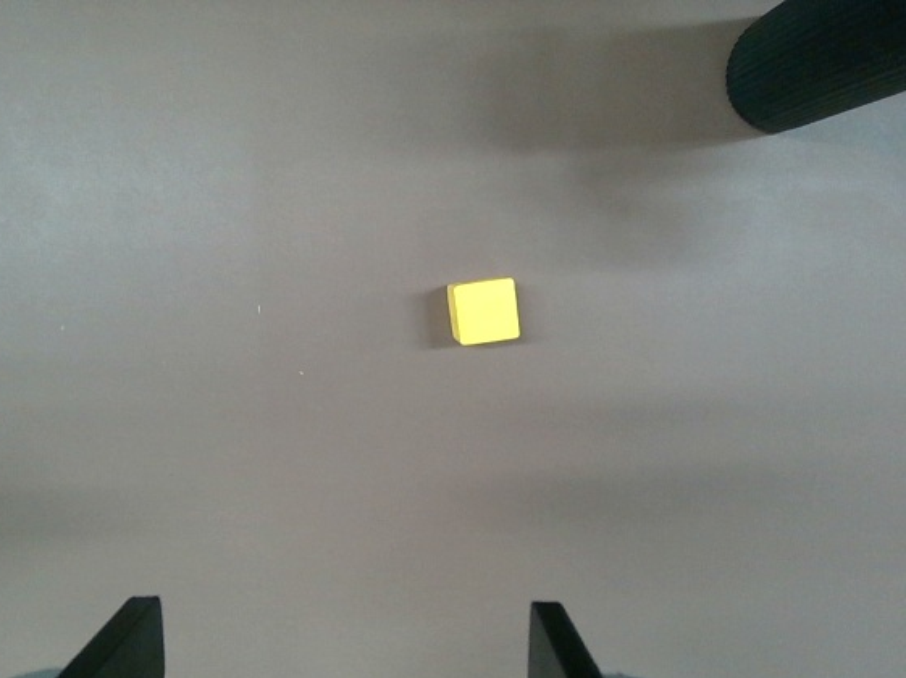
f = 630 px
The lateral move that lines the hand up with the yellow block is 8.8 cm right.
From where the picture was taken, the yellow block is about 50.9 cm away.
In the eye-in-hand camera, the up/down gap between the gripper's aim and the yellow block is 8.7 cm up.
